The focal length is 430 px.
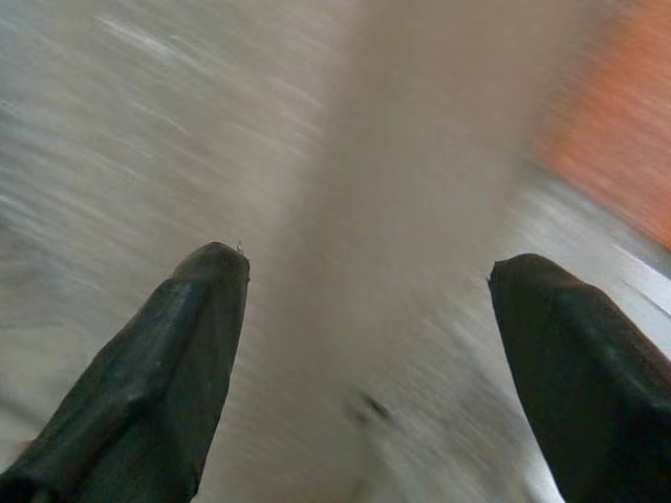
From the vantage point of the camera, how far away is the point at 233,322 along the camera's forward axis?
0.086m

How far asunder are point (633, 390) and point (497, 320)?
0.043 meters

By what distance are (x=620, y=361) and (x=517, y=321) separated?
0.090 feet

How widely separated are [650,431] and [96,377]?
74 millimetres

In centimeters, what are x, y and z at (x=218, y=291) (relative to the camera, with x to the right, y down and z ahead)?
(-2.1, 0.8, 7.5)

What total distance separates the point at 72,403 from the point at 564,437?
0.246 feet

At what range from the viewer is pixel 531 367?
0.082 metres

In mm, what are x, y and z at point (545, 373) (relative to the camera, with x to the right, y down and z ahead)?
(37, 22, 76)

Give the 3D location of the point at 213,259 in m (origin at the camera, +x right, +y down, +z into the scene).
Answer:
(-0.024, 0.002, 0.084)

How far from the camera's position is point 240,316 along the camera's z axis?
0.095 metres

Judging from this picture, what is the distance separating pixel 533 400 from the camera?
8.1 cm

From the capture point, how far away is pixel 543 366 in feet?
0.250

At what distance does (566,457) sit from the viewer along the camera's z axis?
0.233 ft

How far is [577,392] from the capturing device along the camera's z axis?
6.7 centimetres

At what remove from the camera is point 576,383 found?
6.7cm

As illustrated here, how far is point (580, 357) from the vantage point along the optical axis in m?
0.066
